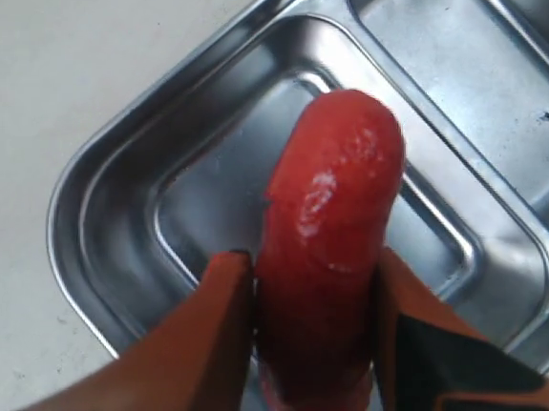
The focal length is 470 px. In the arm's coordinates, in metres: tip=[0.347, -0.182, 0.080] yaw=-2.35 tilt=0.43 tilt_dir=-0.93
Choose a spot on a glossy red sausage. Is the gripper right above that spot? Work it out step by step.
Glossy red sausage: pixel (329, 229)
Where the gripper would land: (310, 285)
Error right in the image: about 0.002 m
Error up in the image: about 0.017 m
Image right, in the arm's axes = (cos(yaw), sin(yaw)) = (cos(-2.35), sin(-2.35)) = (-0.703, -0.711)
Image up, in the arm's axes = (-sin(yaw), cos(yaw)) = (0.711, -0.703)
Move = error right * image right + error up * image up = 0.002 * (-0.703, -0.711) + 0.017 * (0.711, -0.703) = (0.011, -0.013) m
New position = tip + move = (0.347, -0.182) + (0.011, -0.013) = (0.358, -0.195) m
Length of the move = sqrt(0.011^2 + (-0.013)^2) = 0.017 m
Lined up (within 0.02 m)? 0.017 < 0.02, so yes
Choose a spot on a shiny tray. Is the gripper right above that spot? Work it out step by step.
Shiny tray: pixel (104, 239)
Where the gripper would land: (310, 285)
Error right in the image: about -0.067 m
Error up in the image: about 0.007 m
Image right, in the arm's axes = (cos(yaw), sin(yaw)) = (cos(-2.35), sin(-2.35)) = (-0.703, -0.711)
Image up, in the arm's axes = (-sin(yaw), cos(yaw)) = (0.711, -0.703)
Move = error right * image right + error up * image up = -0.067 * (-0.703, -0.711) + 0.007 * (0.711, -0.703) = (0.052, 0.043) m
New position = tip + move = (0.347, -0.182) + (0.052, 0.043) = (0.399, -0.139) m
Length of the move = sqrt(0.052^2 + 0.043^2) = 0.067 m
Lined up (within 0.02 m)? 0.067 >= 0.02, so no
